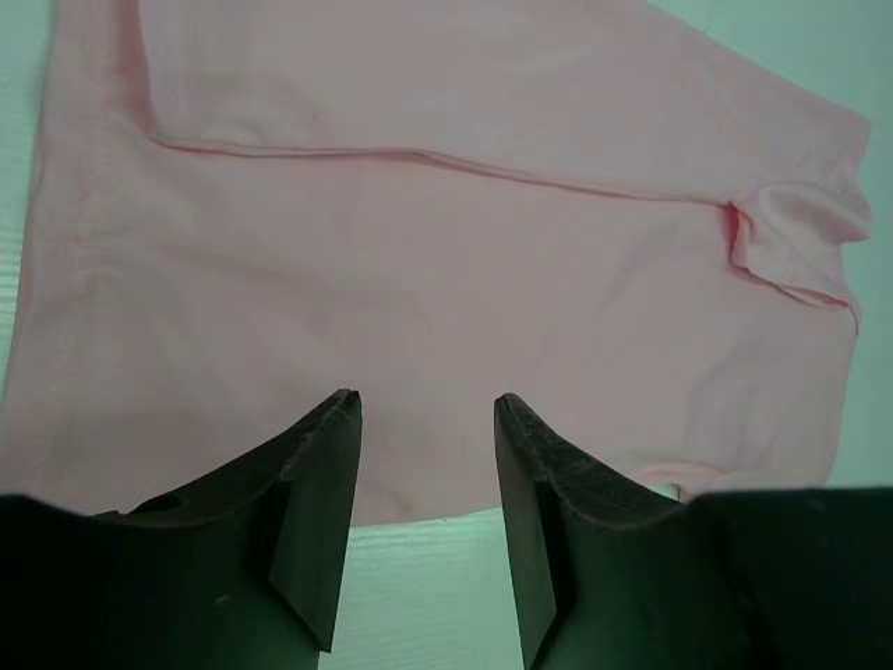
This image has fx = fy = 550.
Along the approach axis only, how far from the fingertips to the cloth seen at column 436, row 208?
14.0 centimetres
